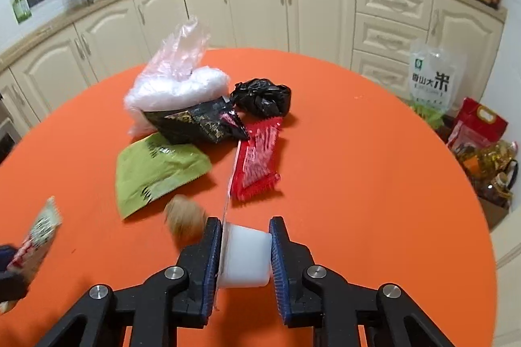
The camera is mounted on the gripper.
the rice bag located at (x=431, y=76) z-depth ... 36.4in
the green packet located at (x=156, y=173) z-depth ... 6.5in
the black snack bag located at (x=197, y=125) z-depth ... 7.0in
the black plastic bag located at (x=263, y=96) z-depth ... 8.0in
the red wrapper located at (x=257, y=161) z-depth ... 6.7in
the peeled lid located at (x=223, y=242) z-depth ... 4.2in
